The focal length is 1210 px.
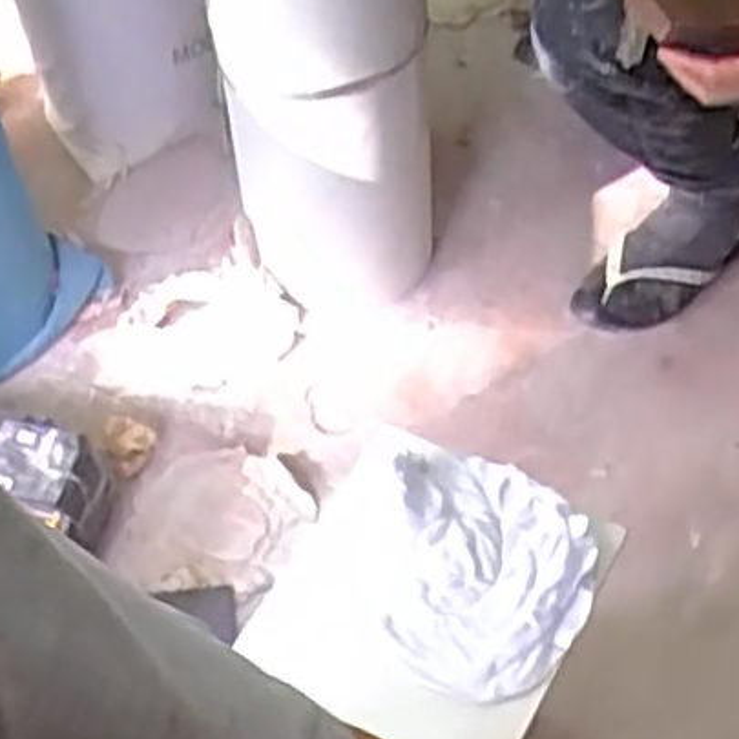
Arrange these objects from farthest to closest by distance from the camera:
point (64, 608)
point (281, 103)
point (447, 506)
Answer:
1. point (281, 103)
2. point (447, 506)
3. point (64, 608)

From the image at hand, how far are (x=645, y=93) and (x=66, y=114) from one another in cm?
87.0

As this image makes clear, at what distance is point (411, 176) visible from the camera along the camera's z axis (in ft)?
4.68

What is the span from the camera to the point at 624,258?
145.3 centimetres

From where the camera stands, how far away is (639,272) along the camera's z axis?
4.673 feet

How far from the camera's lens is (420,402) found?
1.38 m

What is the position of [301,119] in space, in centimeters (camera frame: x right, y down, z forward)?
(-6.8, -25.1, 124.2)

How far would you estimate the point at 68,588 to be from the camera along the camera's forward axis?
0.30m

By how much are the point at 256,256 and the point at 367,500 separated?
36.5 cm

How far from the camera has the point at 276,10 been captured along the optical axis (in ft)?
3.74

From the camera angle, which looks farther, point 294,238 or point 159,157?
point 159,157

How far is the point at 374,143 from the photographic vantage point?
1316 millimetres

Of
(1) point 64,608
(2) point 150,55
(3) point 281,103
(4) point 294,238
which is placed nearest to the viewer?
(1) point 64,608

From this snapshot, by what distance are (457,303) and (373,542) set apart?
0.36m

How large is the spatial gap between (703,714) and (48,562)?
3.190ft

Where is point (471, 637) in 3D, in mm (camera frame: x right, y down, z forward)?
(68, 179, 799)

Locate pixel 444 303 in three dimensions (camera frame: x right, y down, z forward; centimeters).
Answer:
(9.1, -7.9, 147.8)

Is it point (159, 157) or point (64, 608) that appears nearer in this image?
point (64, 608)

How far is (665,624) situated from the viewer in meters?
1.20

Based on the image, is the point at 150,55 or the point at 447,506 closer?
the point at 447,506

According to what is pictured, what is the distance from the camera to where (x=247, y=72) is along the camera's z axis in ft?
4.12

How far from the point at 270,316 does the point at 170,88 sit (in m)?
0.36

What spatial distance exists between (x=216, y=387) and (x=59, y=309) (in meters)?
0.24
